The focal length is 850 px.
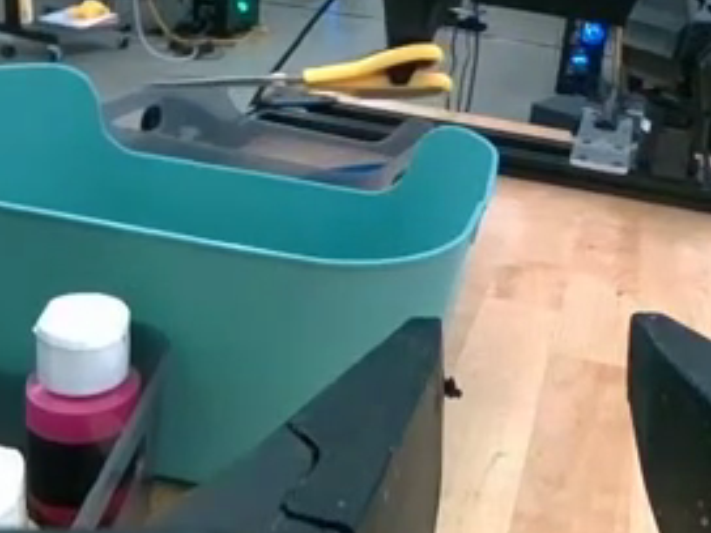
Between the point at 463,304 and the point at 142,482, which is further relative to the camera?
the point at 463,304

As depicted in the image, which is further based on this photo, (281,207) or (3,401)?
(281,207)

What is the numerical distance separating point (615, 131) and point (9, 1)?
3613 millimetres

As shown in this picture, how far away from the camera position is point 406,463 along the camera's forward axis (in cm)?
7.7

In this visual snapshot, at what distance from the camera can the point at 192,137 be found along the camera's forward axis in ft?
2.024

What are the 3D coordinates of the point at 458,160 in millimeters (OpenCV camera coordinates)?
(52, -52, 412)

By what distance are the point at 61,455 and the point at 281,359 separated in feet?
0.243

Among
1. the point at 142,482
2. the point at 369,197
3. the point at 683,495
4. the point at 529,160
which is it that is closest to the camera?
the point at 683,495

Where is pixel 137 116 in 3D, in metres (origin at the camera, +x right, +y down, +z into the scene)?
(-0.146, -0.103, 0.587)

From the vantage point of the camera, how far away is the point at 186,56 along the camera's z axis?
4368 mm

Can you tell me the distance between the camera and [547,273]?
1.830ft

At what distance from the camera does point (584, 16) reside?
3.349 feet

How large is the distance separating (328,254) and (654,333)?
37.2 centimetres

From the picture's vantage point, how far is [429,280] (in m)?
0.294

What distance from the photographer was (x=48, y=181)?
483 millimetres

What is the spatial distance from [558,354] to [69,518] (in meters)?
0.276

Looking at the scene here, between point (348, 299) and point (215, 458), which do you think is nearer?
point (348, 299)

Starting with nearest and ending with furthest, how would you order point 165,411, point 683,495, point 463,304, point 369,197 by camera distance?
point 683,495 → point 165,411 → point 369,197 → point 463,304

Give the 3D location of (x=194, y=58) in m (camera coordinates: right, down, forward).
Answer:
(-0.791, -1.045, 4.274)

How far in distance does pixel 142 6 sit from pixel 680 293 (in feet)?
14.617

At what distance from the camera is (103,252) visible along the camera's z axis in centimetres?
29.6

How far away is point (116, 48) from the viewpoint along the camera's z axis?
4.223 m

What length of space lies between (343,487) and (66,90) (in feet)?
1.481
